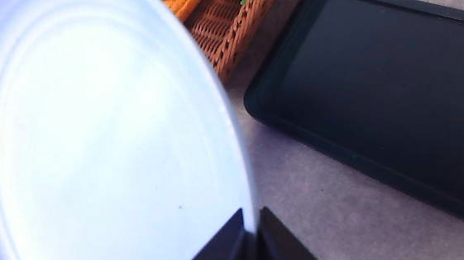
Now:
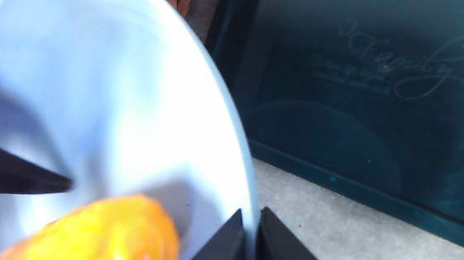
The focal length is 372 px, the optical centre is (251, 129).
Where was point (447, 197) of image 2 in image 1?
[434, 176]
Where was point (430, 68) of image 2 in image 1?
[432, 92]
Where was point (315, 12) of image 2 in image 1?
[355, 45]
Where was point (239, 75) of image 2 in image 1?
[290, 80]
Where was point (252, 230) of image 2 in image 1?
moved
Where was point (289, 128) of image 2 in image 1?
[324, 120]
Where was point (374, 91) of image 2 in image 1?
[391, 102]
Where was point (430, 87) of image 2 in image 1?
[431, 104]
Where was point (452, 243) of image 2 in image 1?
[434, 208]
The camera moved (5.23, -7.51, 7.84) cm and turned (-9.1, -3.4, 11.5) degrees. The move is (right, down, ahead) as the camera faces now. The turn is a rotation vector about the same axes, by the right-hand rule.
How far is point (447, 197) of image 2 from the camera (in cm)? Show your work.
In image 1: (434, 176)
Lens distortion: small
With the camera's turn undone = (434, 176) rotated by (9.1, 3.4, -11.5) degrees = (462, 77)
Disparity in y = 77 - 197 = -120 px
Pixels from centre = 77 - 129 = -52 px
Depth = (focal length · move down - pixels from centre · move ahead) / disparity = (372 · (-7.51) - (-52) · 7.84) / (-120) = (-2793.72 - (-407.68)) / (-120) = -2386.04 / (-120) = 19.9 cm
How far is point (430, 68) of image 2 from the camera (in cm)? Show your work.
In image 1: (432, 92)
Lens distortion: small
With the camera's turn undone = (432, 92) rotated by (9.1, 3.4, -11.5) degrees = (449, -12)
Disparity in y = -12 - 68 = -80 px
Pixels from centre = -12 - 129 = -141 px
Depth = (focal length · move down - pixels from centre · move ahead) / disparity = (372 · (-7.51) - (-141) · 7.84) / (-80) = (-2793.72 - (-1105.44)) / (-80) = -1688.28 / (-80) = 21.1 cm
